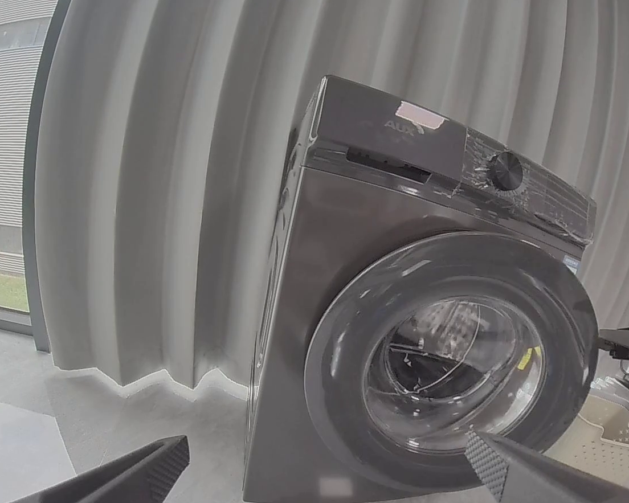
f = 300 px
**Estimate the distance that separates the point at (543, 192) and the point at (475, 242). Give it in centimetres.**
18.2

**Estimate the distance that separates the point at (138, 400) and the point at (125, 115). Give it in centimetres.**
79.4

**Estimate the distance that separates the point at (514, 49) and the point at (266, 354). Give it in centimetres.**
113.4

**Checking: how far is the point at (125, 115) from my camera right now? Give it in centimetres.**
61.0

**Report the depth value at the point at (266, 354). Give it in centimetres.**
42.8

**The point at (249, 58) closer than 100 cm to the lens? Reply YES or NO.**
YES.

**Out of the point at (138, 400) and the point at (475, 242), which one is the farther away?**
point at (138, 400)

